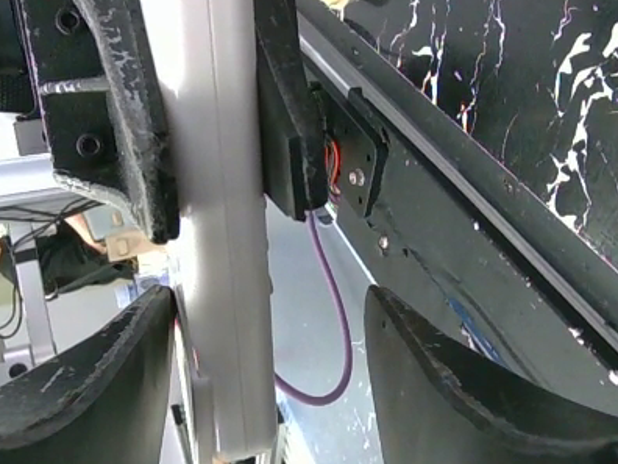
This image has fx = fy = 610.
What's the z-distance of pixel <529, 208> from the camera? Depth: 0.328m.
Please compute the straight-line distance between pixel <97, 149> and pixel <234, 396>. Roughly 0.072m in a straight line.
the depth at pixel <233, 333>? 0.116m or so.
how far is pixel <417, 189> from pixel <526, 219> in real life Looks like 0.102m.
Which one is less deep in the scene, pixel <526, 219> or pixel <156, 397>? Pixel <156, 397> is closest.
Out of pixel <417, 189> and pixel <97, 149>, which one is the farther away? My answer is pixel <417, 189>.
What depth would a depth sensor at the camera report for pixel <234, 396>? Depth: 0.122m.
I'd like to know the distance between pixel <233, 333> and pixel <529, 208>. Just about 0.252m.
